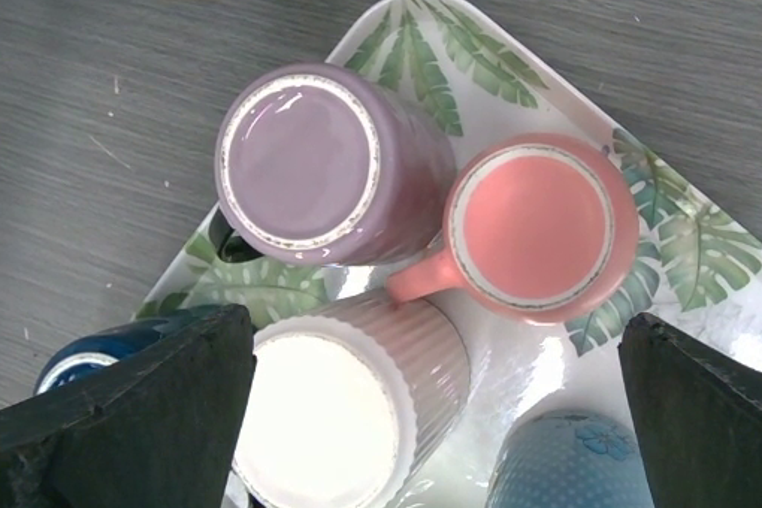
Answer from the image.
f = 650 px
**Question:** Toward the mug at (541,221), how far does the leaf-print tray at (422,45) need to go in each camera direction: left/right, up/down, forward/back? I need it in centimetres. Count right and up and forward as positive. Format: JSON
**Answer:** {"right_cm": 4.5, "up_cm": -9.6, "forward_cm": -11.4}

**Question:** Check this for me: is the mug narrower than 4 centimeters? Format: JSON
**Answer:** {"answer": false}

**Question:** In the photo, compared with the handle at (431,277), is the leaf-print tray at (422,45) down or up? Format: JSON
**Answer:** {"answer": "up"}

